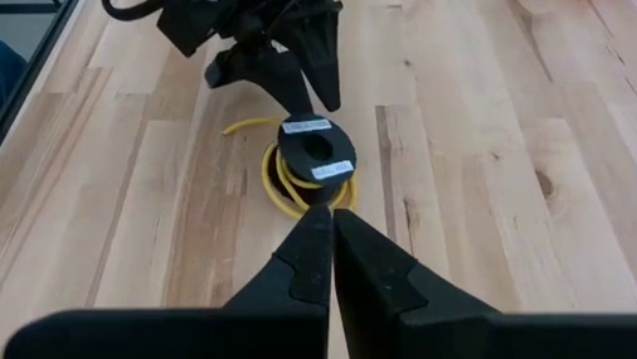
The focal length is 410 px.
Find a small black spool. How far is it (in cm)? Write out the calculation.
Location: (315, 146)
Edges: (302, 198), (325, 118)
Size in pixels = sqrt((325 - 302)^2 + (198 - 118)^2) = 83 px
True size: about 6.7 cm
Depth = focal length * true size / size in pixels = 410 * 6.7 / 83 = 33.1 cm
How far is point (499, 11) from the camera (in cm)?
46.8
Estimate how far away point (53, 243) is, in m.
0.333
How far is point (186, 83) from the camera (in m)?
0.428
